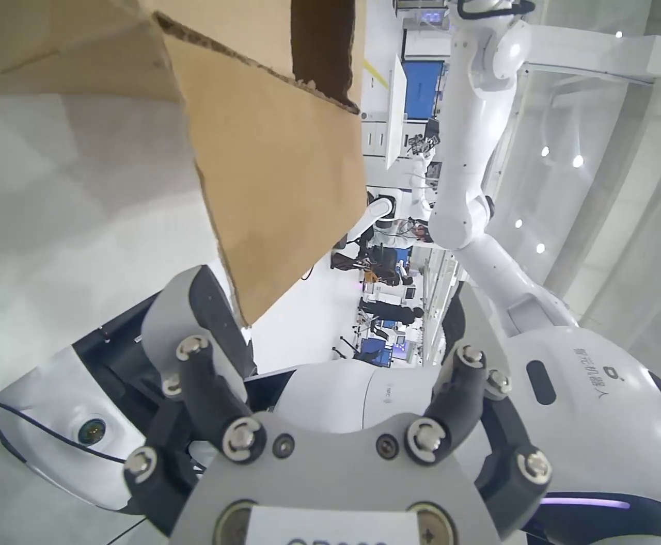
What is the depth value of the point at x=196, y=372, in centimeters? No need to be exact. 7 centimeters
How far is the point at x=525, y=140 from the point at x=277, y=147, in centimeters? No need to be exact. 726 centimeters
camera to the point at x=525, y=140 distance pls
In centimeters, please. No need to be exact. 526 centimeters
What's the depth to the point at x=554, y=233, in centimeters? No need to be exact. 508 centimeters
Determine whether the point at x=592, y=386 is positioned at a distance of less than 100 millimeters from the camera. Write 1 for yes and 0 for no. 0
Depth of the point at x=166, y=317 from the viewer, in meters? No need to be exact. 0.08 meters
